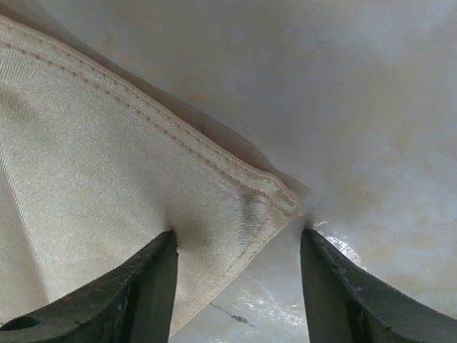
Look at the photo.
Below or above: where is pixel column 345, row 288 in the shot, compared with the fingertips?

Below

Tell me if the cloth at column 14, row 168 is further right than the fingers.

No

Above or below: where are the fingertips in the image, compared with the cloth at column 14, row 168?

Below

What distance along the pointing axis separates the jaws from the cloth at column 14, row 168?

0.6 centimeters

